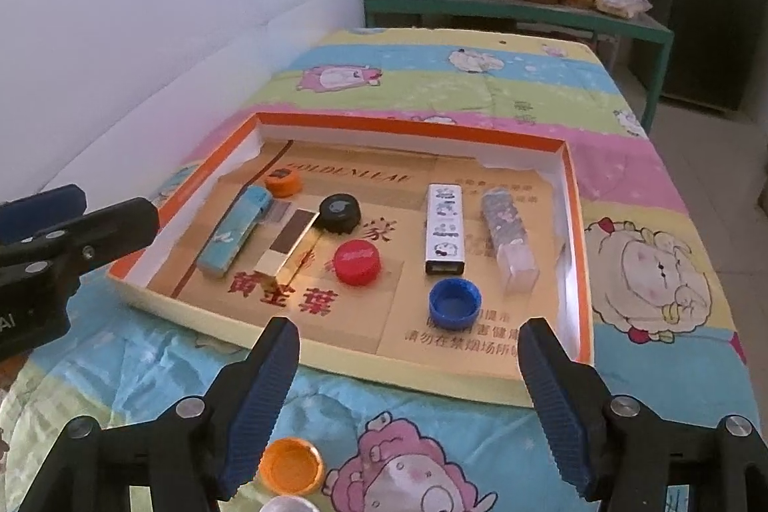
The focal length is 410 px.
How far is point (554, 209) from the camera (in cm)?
30.6
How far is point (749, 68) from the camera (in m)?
1.503
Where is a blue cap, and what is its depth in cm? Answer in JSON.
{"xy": [453, 297], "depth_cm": 24.1}
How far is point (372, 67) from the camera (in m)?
0.562
